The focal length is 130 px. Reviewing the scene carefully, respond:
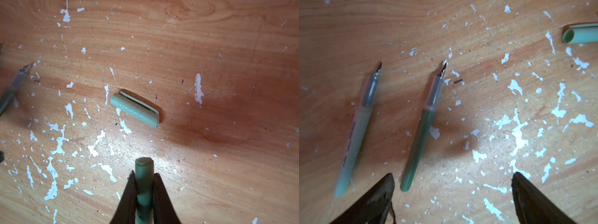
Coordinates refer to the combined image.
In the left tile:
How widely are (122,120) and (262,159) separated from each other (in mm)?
146

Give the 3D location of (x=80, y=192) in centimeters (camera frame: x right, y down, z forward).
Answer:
(-9.7, 10.6, 17.6)

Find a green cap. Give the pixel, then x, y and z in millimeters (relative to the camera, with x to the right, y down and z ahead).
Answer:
[144, 164], at (-4, 31, 79)

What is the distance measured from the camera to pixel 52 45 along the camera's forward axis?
0.506 feet

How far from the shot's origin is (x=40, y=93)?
0.550ft

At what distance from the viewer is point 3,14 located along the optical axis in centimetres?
16.3

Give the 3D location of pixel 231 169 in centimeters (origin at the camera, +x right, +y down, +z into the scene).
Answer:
(8.2, 5.4, 13.2)

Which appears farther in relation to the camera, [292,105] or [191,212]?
[191,212]

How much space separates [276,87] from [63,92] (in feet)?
0.757

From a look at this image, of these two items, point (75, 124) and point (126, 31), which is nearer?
point (126, 31)

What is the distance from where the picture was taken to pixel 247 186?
131mm

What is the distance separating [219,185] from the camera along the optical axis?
5.37 inches

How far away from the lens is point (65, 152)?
17.2cm

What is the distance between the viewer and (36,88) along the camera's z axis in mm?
168

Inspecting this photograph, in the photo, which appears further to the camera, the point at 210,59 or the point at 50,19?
the point at 50,19

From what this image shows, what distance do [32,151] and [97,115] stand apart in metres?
0.128

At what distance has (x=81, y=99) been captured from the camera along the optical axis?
15.6 cm

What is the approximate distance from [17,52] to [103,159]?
18.6 cm
